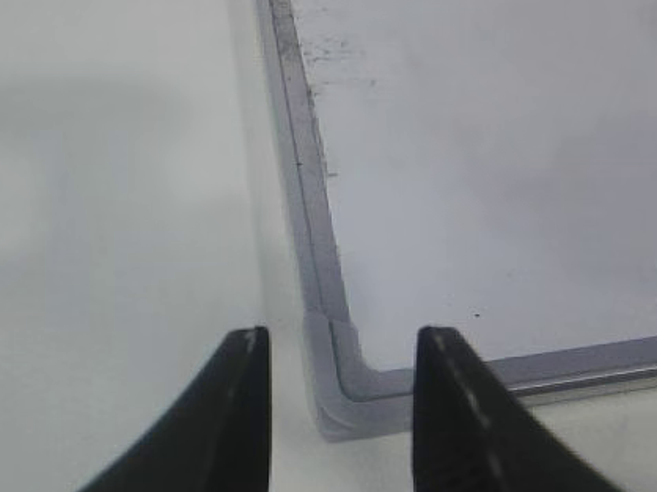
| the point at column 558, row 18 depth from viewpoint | 15.1 inches. |
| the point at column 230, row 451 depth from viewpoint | 3.4 inches. |
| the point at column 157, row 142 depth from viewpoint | 14.0 inches. |
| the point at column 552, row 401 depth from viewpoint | 12.0 inches. |
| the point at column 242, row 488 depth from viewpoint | 3.7 inches. |
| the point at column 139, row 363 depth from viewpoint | 12.2 inches. |
